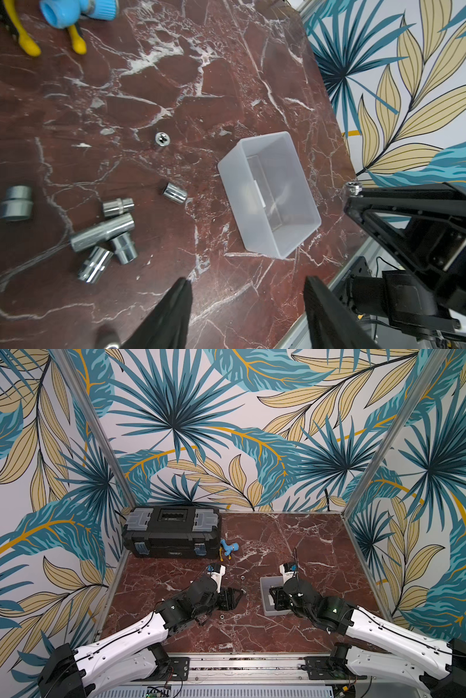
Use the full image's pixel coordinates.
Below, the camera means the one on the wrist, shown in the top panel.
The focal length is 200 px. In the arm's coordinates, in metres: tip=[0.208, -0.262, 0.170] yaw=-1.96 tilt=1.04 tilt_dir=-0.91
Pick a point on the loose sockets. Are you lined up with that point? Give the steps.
Loose sockets: at (102, 232)
Going straight down, the gripper lands at: (150, 270)
Error right in the picture ~ -0.051 m
Error up in the picture ~ 0.032 m
Picture right, in the arm's axes = (cos(yaw), sin(yaw)) = (cos(-1.96), sin(-1.96)) = (-0.379, -0.925)
Picture up, in the arm's axes = (-sin(yaw), cos(yaw)) = (0.925, -0.379)
Move = error right * picture right + error up * picture up = -0.051 * (-0.379, -0.925) + 0.032 * (0.925, -0.379) = (0.049, 0.035) m
Goal = tip + move = (0.208, -0.262) + (0.049, 0.035) = (0.257, -0.227) m
Distance to move = sqrt(0.049**2 + 0.035**2) = 0.060 m
Lined up (within 0.02 m)? 0.060 >= 0.02, so no
